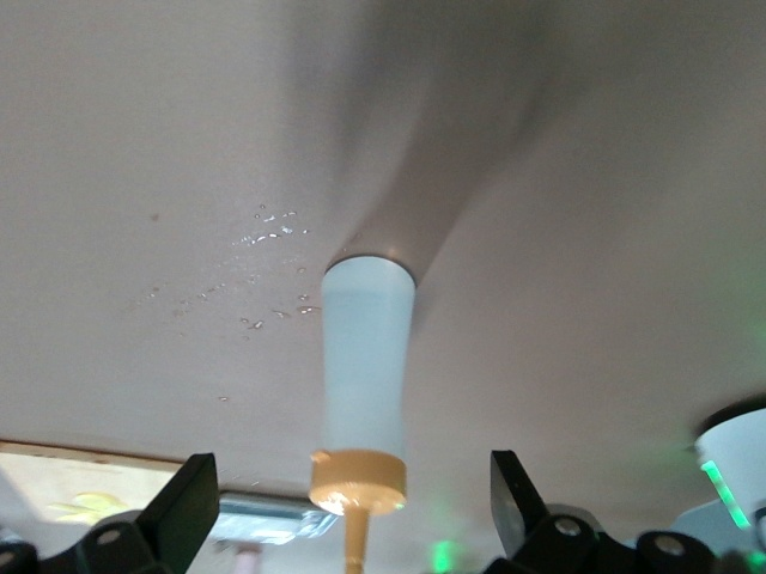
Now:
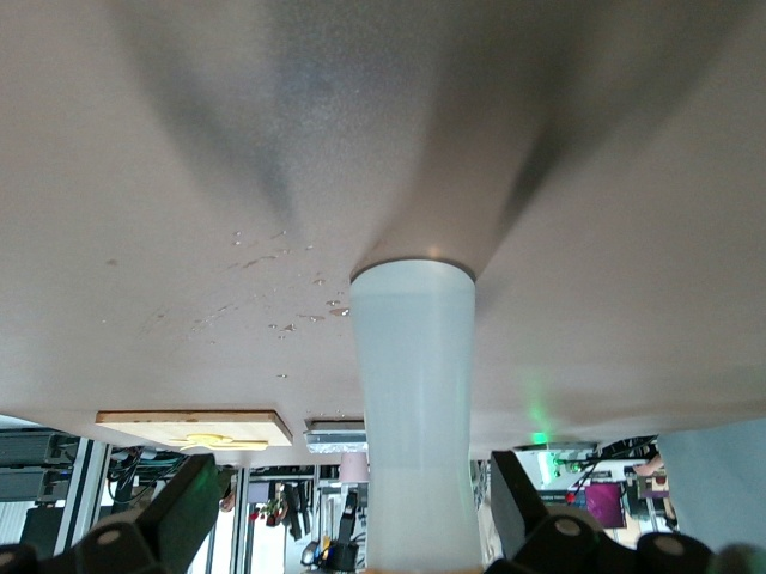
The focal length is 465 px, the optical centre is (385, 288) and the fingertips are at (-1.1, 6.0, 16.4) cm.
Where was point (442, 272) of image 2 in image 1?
[395, 272]
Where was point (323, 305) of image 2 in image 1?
[295, 299]
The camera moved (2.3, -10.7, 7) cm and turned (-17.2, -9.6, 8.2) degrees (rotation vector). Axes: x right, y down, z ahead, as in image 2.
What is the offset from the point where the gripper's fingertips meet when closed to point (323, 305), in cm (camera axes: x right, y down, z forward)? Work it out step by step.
Same point in image 1: (295, 299)
Lens distortion: small
With the camera's turn undone = (295, 299) rotated by (17.2, 9.6, -8.2) degrees = (365, 165)
Parallax in y = 165 − 305 = -140 px
Pixels from centre = 165 − 288 = -123 px
Depth = (focal length × move down − pixels from centre × move ahead) / parallax = (465 × (-10.7) − (-123) × 7) / (-140) = (-4975.5 − (-861)) / (-140) = -4114.5 / (-140) = 29.4 cm
Right of the camera = (x − centre x) × depth / focal length = (323 − 385) × 29.4 / 465 = -3.9 cm
Down from the camera = (y − centre y) × depth / focal length = (305 − 288) × 29.4 / 465 = 1.1 cm
From the fingertips = (right, down, depth) − fingertips = (-3.9, 1.1, 29.4) − (-1.1, 6.0, 16.4) = (-2.8, -4.9, 13.0) cm
Between the fingers? no
